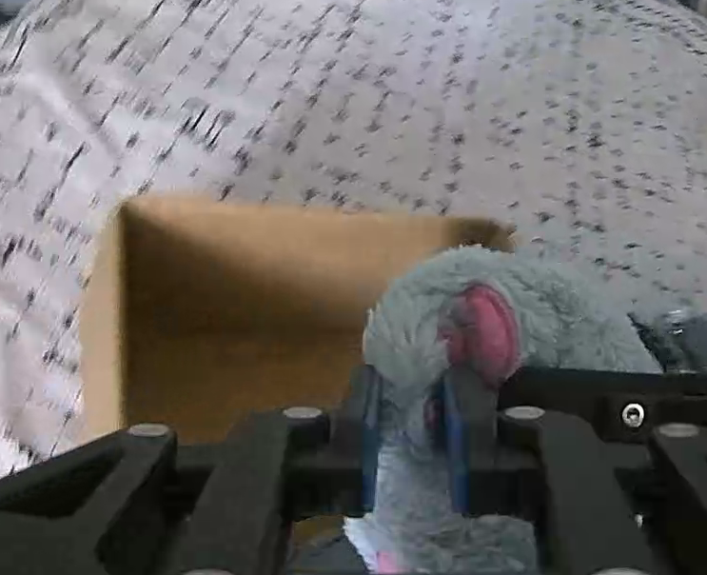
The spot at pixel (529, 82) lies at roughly 51.1 cm from the camera.
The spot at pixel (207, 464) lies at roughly 9.1 cm from the camera.
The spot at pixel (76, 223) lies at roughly 32.8 cm from the camera.
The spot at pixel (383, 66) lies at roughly 46.6 cm from the camera.
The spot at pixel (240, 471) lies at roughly 8.6 cm from the camera.
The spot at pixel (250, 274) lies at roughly 27.5 cm from the camera.
